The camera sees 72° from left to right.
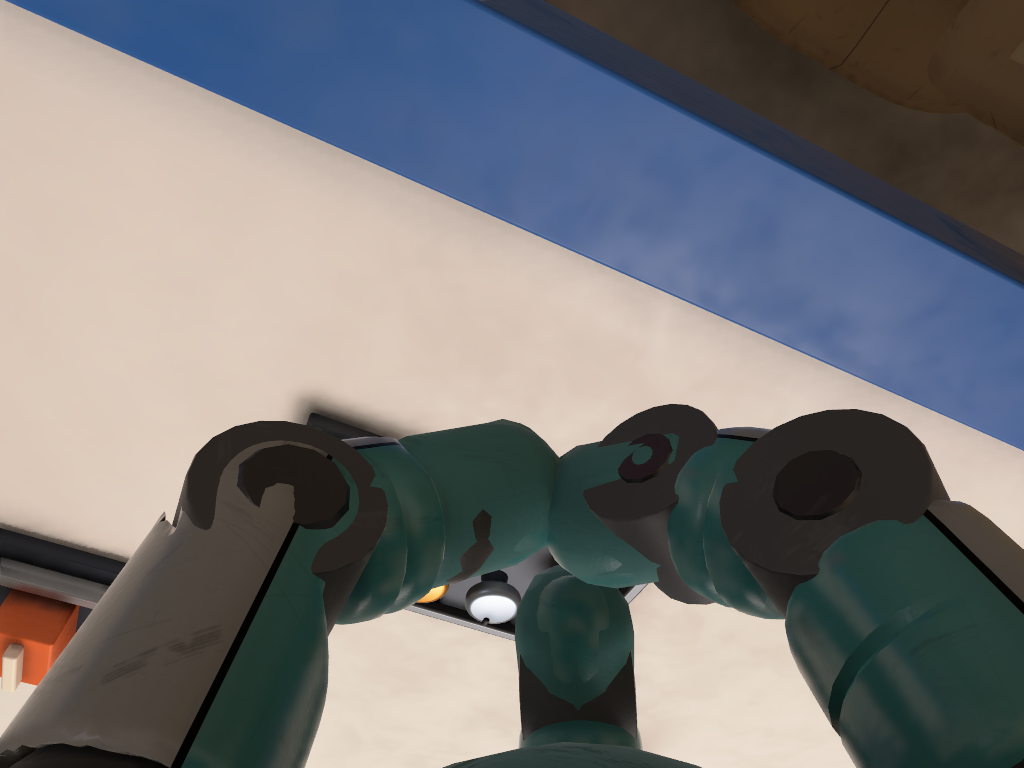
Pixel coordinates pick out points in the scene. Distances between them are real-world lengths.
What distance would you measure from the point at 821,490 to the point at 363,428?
32.0cm

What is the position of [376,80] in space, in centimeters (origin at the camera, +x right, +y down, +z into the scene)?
(-4.2, -9.4, 22.1)

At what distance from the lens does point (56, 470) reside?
401 millimetres

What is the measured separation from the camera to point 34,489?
16.20 inches

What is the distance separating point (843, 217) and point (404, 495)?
0.699 feet

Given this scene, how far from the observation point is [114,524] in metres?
0.43

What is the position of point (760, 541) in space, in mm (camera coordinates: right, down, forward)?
(27, 17, 77)

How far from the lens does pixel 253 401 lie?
367 mm

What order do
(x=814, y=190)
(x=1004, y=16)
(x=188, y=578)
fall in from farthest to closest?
(x=1004, y=16) → (x=814, y=190) → (x=188, y=578)

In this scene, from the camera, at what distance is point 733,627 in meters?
0.48

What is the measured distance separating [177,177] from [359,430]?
14.8 cm

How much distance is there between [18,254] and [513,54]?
24.8cm

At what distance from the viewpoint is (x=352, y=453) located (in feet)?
0.29

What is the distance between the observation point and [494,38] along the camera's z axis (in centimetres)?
21.3

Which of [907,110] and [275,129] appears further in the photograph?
[907,110]

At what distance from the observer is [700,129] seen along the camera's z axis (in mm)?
227

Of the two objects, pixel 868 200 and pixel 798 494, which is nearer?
pixel 798 494

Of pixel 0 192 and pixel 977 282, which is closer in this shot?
pixel 977 282

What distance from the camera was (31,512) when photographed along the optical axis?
16.69 inches

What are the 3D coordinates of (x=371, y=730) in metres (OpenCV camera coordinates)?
(-0.114, 0.281, 0.576)

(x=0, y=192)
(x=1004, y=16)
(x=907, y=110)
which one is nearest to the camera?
(x=0, y=192)

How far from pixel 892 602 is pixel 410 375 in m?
0.30

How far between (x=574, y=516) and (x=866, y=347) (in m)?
0.22
